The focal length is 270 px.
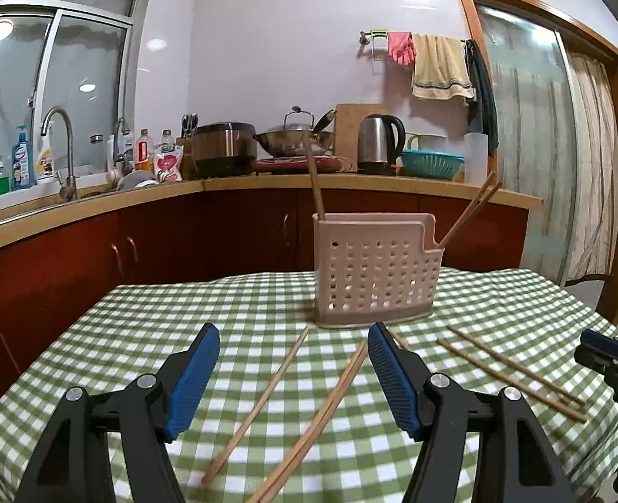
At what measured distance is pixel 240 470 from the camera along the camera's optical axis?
14.8 cm

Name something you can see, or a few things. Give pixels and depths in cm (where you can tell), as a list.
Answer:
- rice cooker (225,146): 96.6 cm
- kitchen counter (251,181): 82.4 cm
- teal colander (432,161): 89.6 cm
- glass door (525,144)
- sink tap (70,151)
- green checked tablecloth (121,327): 31.9 cm

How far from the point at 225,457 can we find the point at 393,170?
0.933 m

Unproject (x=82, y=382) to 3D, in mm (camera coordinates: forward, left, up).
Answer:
(199, 261, -150)

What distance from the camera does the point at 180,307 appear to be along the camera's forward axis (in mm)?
401

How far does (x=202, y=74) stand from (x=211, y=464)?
1837 mm

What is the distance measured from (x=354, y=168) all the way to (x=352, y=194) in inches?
19.27

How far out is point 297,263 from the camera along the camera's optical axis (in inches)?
34.04

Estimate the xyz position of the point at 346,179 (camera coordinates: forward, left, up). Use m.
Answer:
(0.734, -0.107, 0.202)

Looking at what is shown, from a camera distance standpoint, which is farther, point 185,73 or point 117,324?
point 185,73

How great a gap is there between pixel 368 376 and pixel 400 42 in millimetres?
1310

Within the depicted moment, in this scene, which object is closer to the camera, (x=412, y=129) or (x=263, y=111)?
(x=412, y=129)

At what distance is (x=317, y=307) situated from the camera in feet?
1.198

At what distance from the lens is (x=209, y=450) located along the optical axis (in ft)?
0.534

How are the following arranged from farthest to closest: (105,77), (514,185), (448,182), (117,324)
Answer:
1. (514,185)
2. (105,77)
3. (448,182)
4. (117,324)

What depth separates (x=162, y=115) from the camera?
1.227 m

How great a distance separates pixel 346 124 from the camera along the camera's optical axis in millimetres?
1173

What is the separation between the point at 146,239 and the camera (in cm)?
65.9
